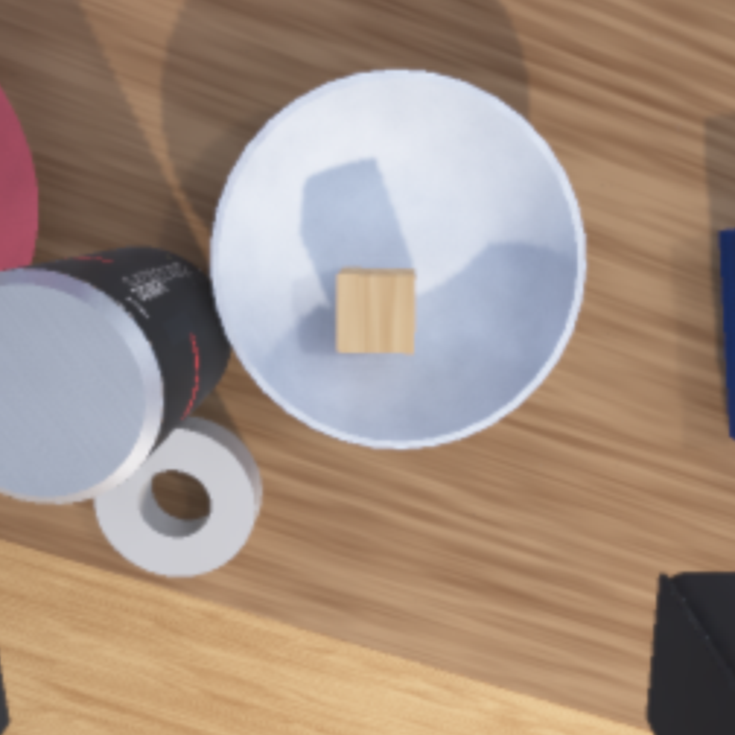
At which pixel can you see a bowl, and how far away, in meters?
[401, 208], 0.327 meters

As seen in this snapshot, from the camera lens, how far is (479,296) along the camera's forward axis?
333mm

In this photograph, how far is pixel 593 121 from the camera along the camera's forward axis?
32.0 centimetres

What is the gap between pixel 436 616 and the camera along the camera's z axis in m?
0.372

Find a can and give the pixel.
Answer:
(71, 368)

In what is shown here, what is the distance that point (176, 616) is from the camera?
3.451ft

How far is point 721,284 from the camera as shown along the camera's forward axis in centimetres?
33.0

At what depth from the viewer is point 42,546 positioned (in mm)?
372

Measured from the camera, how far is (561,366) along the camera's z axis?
34.2 centimetres

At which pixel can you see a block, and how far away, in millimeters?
(377,310), 305 millimeters

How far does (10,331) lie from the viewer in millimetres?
236
